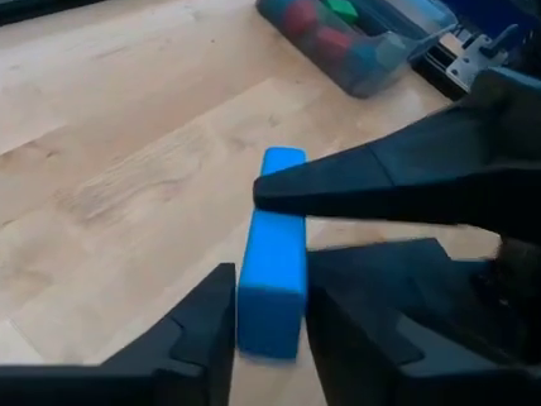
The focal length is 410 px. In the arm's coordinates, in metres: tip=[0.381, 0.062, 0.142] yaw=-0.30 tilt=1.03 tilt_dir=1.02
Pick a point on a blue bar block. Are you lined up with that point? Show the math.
Blue bar block: pixel (271, 289)
Spot straight below the gripper: (146, 402)
Gap right in the image ≈ -0.009 m (measured in the arm's xy plane; from this camera angle, the point appears right of the landing spot)
Gap up in the image ≈ -0.011 m (measured in the arm's xy plane; from this camera angle, the point appears above the landing spot)
Image right, in the arm's axes = (cos(yaw), sin(yaw)) = (cos(-0.30), sin(-0.30)) = (0.955, -0.296)
Image up, in the arm's axes = (-sin(yaw), cos(yaw)) = (0.296, 0.955)
Move = gap right · image right + gap up · image up = -0.009 · (0.955, -0.296) + (-0.011) · (0.296, 0.955) = (-0.012, -0.008) m
Goal = tip + move = (0.381, 0.062) + (-0.012, -0.008) = (0.369, 0.054) m
Distance to move = √((-0.012)² + (-0.008)²) = 0.014 m
Lined up (within 0.02 m)? 0.014 < 0.02, so yes
